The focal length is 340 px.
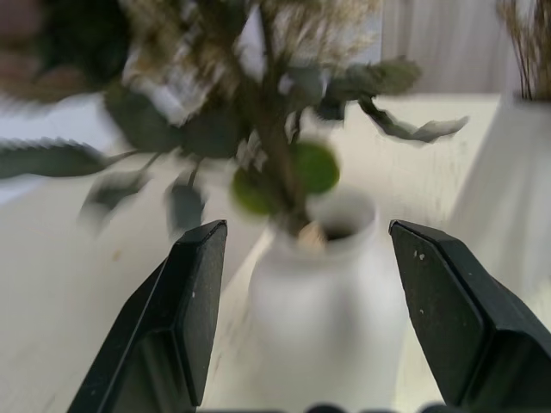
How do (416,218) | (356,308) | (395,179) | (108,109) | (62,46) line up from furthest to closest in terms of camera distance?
1. (395,179)
2. (416,218)
3. (356,308)
4. (108,109)
5. (62,46)

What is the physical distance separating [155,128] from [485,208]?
0.215 meters

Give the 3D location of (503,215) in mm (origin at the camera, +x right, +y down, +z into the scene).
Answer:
(149, 4, 219)

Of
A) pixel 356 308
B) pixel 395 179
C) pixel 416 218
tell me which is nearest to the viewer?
pixel 356 308

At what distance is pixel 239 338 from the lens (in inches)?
9.38

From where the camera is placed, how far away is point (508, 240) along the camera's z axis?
0.734 ft

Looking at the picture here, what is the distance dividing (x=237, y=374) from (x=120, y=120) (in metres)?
0.176

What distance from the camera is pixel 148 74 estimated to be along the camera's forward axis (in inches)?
4.06

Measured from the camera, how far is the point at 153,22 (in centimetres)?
9.5

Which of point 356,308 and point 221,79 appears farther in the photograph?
point 356,308

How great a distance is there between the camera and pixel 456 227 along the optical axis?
0.253 meters

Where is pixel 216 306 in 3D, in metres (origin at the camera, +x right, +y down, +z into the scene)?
(-0.016, 0.025, 0.088)

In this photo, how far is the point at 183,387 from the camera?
0.066m

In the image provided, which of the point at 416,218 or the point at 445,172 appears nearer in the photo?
the point at 416,218

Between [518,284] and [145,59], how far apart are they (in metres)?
0.273

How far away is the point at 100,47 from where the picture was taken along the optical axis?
0.091 m

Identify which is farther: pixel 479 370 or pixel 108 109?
pixel 108 109

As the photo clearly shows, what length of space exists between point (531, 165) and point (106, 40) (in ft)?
0.753

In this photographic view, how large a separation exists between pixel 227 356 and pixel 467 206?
0.198 m

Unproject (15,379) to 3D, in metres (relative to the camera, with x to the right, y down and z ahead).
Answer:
(-0.182, 0.119, 0.232)

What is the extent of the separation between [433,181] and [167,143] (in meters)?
0.353

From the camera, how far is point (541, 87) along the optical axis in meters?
0.193

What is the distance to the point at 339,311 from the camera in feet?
0.453
